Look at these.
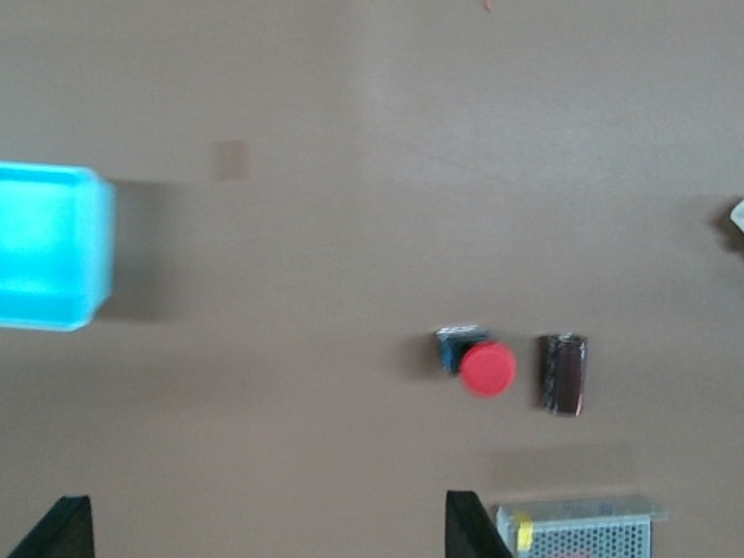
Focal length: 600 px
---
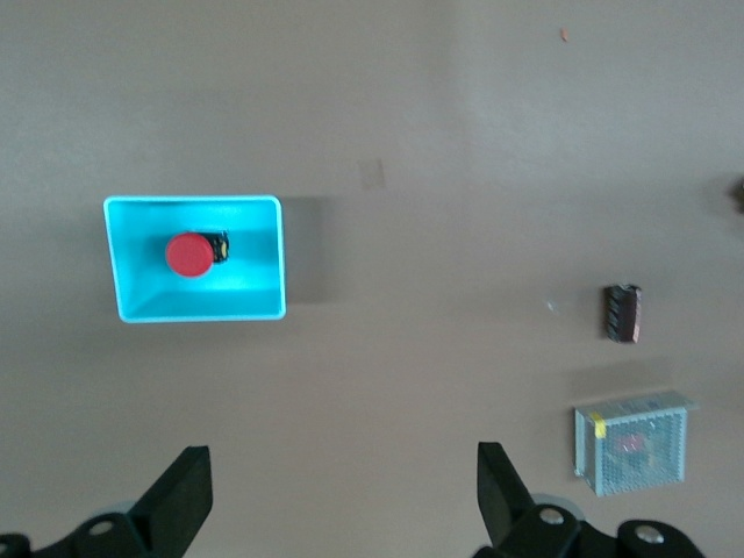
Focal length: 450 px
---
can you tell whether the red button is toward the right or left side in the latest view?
left
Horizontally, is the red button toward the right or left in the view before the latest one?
right
